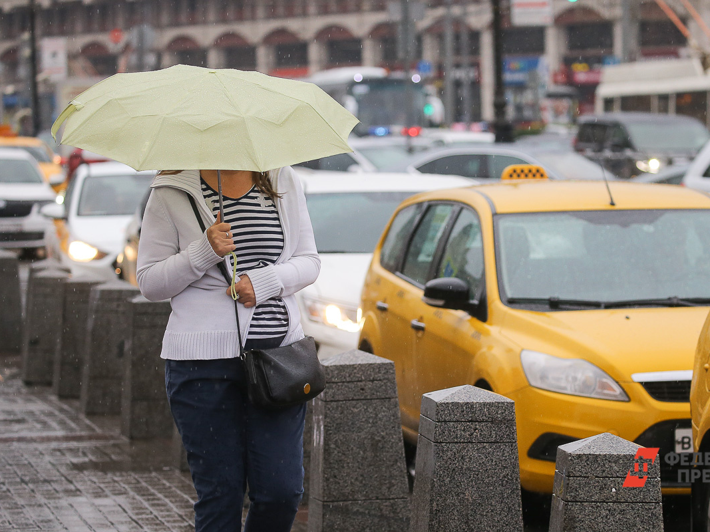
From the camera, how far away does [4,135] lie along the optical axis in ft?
257

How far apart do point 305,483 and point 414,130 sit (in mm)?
43550

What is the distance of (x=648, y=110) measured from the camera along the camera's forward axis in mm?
59239

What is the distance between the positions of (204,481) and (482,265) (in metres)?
4.67

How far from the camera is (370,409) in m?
9.87

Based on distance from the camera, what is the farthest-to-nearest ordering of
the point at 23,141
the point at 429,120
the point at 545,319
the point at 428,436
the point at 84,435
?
1. the point at 429,120
2. the point at 23,141
3. the point at 84,435
4. the point at 545,319
5. the point at 428,436

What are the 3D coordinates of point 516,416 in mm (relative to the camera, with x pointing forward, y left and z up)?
(10551, -714, -665)

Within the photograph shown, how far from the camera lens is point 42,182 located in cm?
4169

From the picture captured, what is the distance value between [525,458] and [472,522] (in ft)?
6.21

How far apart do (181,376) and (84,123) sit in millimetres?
844

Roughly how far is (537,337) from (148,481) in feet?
9.54

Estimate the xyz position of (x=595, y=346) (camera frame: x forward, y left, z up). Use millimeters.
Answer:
(10392, -1045, -349)

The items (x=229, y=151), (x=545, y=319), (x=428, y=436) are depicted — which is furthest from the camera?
(x=545, y=319)

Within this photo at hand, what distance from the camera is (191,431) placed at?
753cm

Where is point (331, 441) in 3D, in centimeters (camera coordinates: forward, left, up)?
(977, 10, -72)

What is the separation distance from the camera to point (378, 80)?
6800 cm

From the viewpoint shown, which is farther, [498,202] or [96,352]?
[96,352]

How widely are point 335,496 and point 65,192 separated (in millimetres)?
21286

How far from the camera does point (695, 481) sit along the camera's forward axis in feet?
30.8

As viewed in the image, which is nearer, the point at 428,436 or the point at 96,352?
the point at 428,436

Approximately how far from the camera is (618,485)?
754cm

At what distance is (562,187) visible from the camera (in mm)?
13275

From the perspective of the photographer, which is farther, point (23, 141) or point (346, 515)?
point (23, 141)
